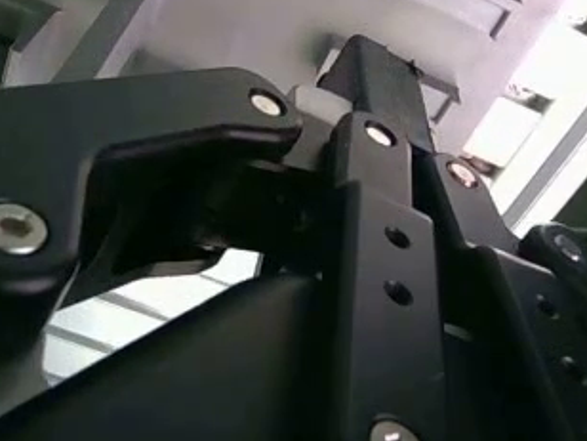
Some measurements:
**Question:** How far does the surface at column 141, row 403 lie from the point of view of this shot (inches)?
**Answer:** 2.8in

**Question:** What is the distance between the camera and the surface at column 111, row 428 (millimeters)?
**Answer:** 67mm

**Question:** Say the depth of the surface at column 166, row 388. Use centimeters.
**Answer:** 7.3cm

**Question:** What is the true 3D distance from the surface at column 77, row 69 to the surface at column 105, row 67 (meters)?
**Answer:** 0.011m

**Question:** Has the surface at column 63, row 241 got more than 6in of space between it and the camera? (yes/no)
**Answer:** no

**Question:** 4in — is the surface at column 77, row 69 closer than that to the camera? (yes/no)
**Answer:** no

